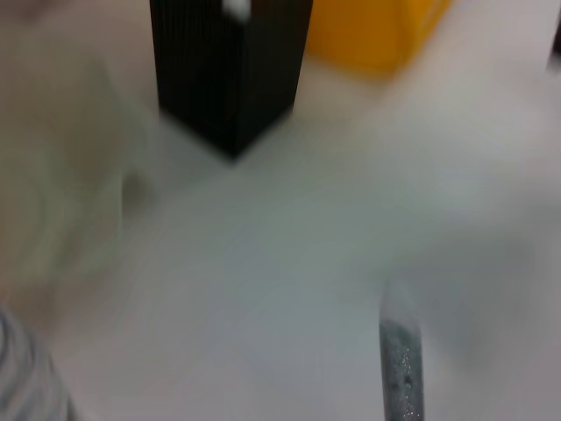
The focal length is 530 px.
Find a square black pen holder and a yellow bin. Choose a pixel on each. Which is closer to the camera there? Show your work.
Square black pen holder: pixel (229, 70), depth ≈ 31.3 cm
Yellow bin: pixel (371, 37), depth ≈ 40.1 cm
Compare the depths: 31.3 < 40.1
Answer: square black pen holder
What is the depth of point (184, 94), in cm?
35.8
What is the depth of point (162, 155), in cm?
35.4
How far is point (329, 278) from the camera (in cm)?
31.7
